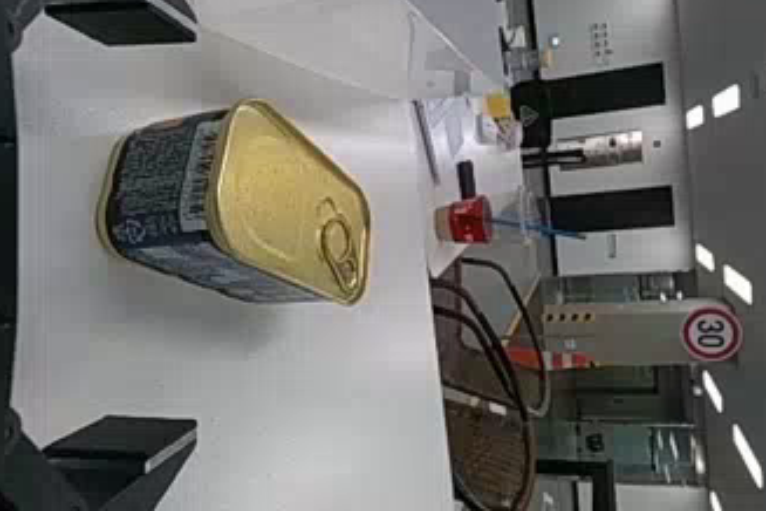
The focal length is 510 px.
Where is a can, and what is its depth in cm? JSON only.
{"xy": [233, 212], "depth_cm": 15.4}
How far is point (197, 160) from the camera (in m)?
0.156
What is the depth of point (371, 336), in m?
0.346
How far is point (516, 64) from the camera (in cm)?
166.7
